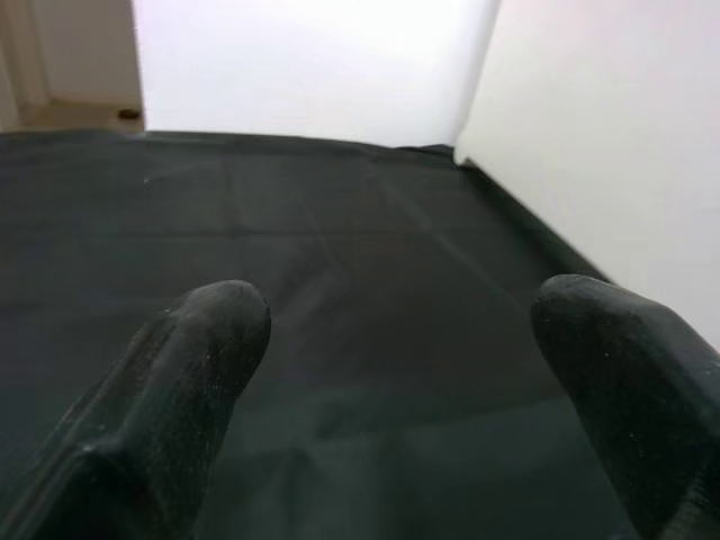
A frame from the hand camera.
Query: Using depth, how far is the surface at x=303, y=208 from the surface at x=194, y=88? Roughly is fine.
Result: around 24 cm
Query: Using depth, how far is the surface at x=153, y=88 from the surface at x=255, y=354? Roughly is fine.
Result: around 58 cm
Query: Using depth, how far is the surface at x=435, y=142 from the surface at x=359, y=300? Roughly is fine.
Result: around 45 cm
